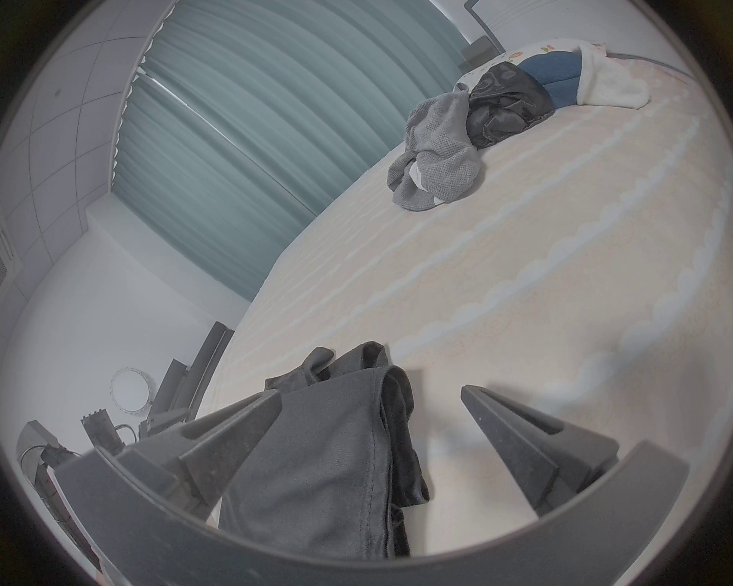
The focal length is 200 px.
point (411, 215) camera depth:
28.9 cm
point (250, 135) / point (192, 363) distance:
237.2 cm
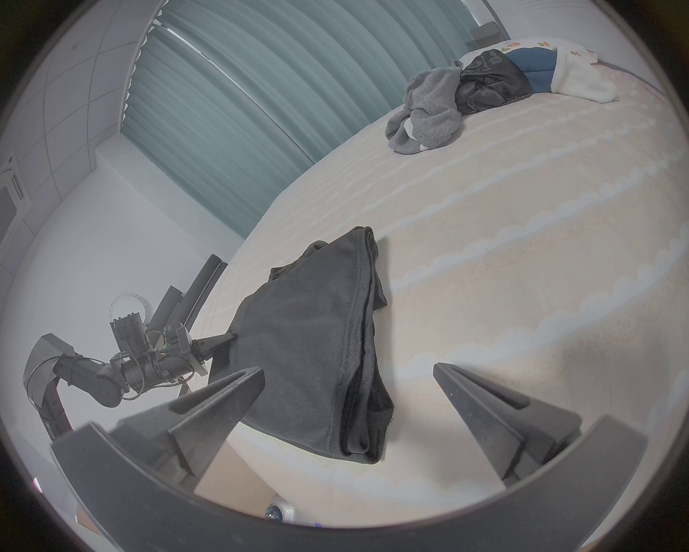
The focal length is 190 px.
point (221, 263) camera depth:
220.4 cm
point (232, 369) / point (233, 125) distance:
202.3 cm
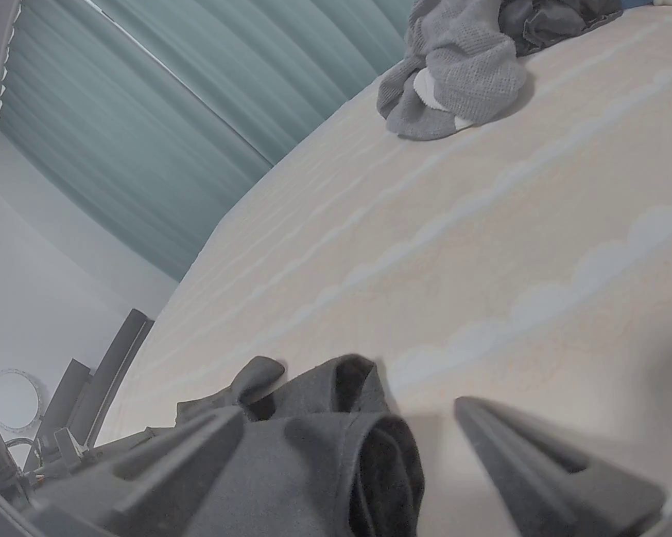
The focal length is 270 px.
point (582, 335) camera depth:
6.7 cm
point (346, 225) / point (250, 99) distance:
145.7 cm
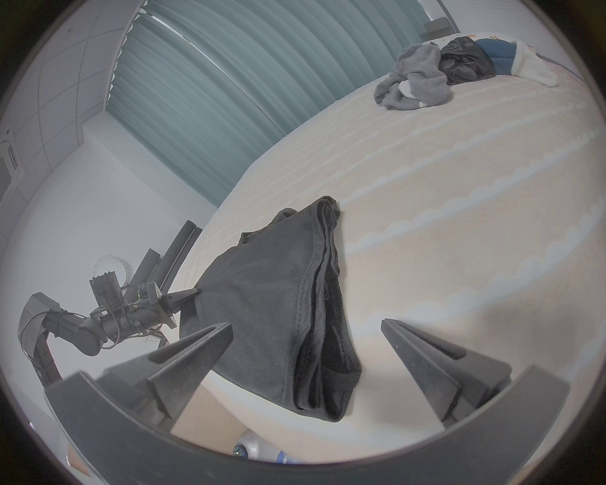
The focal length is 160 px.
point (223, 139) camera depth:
153.4 cm
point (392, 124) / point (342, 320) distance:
33.9 cm
